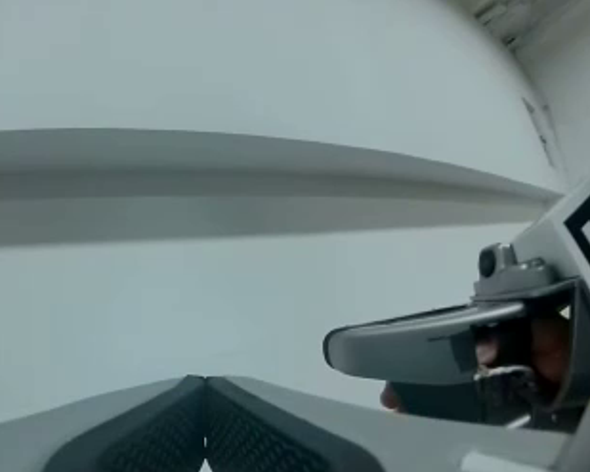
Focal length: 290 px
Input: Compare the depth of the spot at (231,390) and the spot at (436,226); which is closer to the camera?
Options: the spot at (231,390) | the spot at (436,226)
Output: the spot at (231,390)
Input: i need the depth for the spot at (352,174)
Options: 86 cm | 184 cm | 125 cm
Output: 86 cm
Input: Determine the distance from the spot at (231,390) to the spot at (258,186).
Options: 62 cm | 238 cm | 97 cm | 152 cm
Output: 62 cm
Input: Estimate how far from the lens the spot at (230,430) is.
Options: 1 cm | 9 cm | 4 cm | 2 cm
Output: 9 cm
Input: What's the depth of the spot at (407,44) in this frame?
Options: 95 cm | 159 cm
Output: 95 cm
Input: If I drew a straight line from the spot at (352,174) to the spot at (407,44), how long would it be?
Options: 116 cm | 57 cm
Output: 57 cm
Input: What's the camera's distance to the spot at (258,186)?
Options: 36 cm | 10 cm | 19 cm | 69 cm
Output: 69 cm
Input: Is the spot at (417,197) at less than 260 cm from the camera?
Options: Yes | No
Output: Yes
